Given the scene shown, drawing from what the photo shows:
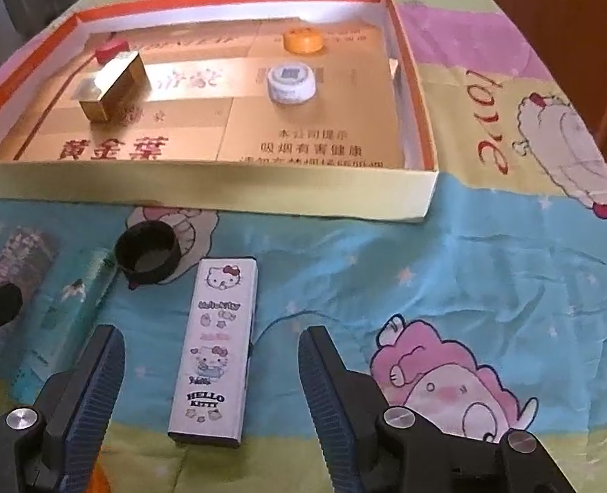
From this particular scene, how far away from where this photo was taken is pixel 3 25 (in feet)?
6.463

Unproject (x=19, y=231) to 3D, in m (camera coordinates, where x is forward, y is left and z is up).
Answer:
(0.180, 0.142, 0.006)

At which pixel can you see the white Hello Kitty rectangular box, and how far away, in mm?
[216,350], 153 mm

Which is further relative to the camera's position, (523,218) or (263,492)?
(523,218)

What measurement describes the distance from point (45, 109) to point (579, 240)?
36.7 cm

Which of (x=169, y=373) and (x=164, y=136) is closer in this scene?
(x=169, y=373)

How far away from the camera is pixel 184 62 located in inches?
11.26

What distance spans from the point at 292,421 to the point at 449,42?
31.8 centimetres

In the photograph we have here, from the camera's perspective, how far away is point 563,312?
171 mm

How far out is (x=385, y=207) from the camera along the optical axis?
0.194 m

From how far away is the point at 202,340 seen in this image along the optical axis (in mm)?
156

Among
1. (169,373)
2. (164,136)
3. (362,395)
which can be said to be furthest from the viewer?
(164,136)

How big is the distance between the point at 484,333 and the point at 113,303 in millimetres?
163

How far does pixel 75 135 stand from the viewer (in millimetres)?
250

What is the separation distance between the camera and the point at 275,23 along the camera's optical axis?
331 mm

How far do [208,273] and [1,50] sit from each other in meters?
2.694

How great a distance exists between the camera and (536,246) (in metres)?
0.193

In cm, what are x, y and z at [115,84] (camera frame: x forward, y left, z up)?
(25.2, 12.3, 11.0)
